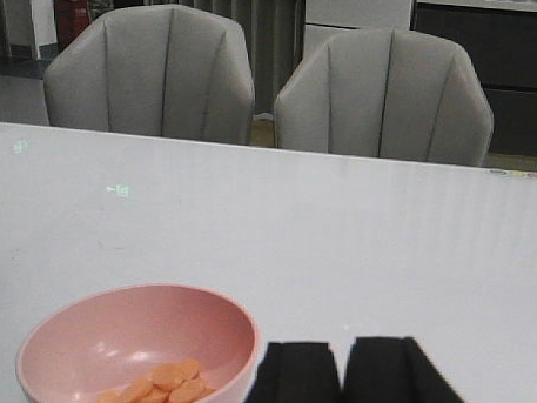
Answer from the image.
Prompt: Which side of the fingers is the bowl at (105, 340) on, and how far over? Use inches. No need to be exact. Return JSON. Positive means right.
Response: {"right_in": -6}

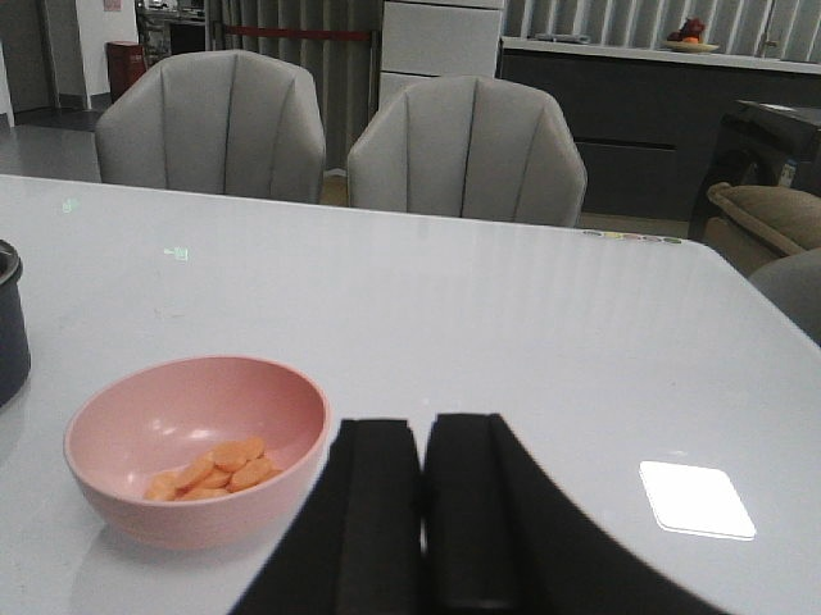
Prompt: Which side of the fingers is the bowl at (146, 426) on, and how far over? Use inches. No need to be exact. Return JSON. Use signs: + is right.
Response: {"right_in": -6}

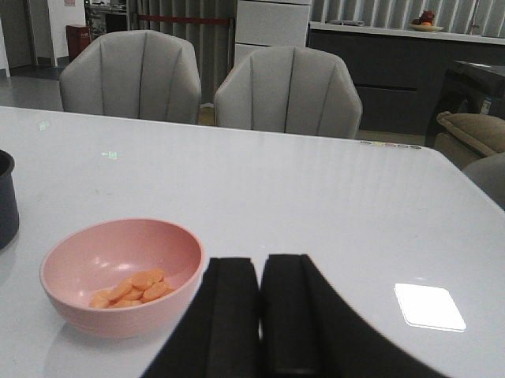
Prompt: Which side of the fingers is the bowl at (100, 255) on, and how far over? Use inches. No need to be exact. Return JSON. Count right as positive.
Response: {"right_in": -6}

